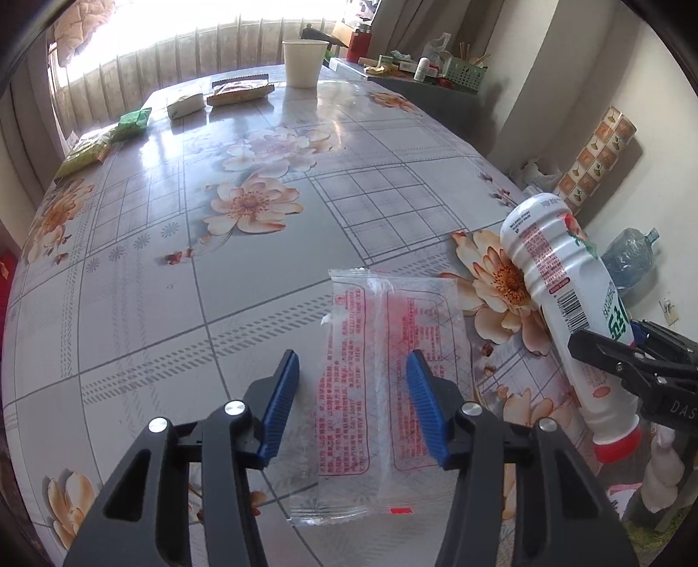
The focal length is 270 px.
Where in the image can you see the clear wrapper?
(384, 384)

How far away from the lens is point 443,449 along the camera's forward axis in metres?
0.063

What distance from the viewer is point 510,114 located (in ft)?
2.743

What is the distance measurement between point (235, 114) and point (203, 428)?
0.346m

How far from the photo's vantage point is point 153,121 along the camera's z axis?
9.95 inches

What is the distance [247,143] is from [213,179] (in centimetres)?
6.6

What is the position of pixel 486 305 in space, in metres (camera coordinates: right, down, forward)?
(0.092, 0.008, 0.163)

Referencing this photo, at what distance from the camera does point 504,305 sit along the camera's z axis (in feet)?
0.545

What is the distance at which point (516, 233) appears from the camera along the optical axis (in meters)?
0.153

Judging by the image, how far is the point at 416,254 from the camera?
0.176 metres

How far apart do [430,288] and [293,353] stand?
0.296ft

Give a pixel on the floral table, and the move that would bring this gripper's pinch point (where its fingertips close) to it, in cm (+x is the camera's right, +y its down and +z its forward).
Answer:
(183, 244), offset (-11.0, -6.7, 2.2)

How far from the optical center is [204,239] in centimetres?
15.7

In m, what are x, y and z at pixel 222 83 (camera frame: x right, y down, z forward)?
(-0.201, -0.335, 0.292)

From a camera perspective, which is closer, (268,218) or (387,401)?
(387,401)

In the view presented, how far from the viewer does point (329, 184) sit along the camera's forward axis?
7.91 inches

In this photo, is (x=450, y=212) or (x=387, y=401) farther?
(x=450, y=212)

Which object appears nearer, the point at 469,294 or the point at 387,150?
the point at 469,294

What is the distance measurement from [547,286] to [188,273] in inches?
8.83
